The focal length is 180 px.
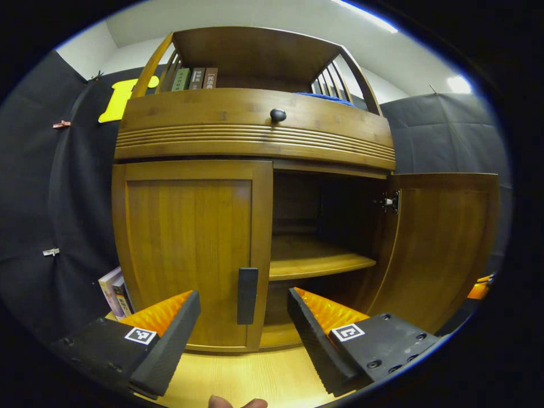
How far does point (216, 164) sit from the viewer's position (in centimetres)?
27.1

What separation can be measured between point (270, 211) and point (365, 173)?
0.216m

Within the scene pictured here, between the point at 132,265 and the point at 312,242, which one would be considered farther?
the point at 312,242

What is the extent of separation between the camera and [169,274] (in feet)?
0.892

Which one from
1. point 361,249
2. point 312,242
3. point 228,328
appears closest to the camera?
point 228,328

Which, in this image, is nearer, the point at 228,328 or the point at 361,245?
the point at 228,328

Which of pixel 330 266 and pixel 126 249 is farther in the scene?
pixel 330 266

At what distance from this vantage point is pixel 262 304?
315 mm

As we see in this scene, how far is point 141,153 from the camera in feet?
0.769

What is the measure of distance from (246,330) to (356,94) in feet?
5.083

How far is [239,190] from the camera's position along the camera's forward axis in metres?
0.287

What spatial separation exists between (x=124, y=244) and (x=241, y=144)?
0.961 feet

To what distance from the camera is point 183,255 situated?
0.276 metres

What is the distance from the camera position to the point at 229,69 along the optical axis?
0.583 metres

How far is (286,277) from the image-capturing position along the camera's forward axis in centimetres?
32.2

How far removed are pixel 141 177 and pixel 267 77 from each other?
796 mm

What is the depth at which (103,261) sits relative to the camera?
552 mm

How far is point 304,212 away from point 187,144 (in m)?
0.538

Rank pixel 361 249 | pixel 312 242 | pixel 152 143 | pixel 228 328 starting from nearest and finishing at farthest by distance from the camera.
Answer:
pixel 152 143 → pixel 228 328 → pixel 361 249 → pixel 312 242

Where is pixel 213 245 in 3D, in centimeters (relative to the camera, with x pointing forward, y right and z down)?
(28.6, -9.7, 7.9)

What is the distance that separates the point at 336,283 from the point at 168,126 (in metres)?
0.665

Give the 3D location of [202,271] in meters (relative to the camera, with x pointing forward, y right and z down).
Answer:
(0.286, -0.121, 0.139)

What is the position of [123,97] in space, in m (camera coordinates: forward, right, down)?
(0.525, -0.710, -0.635)
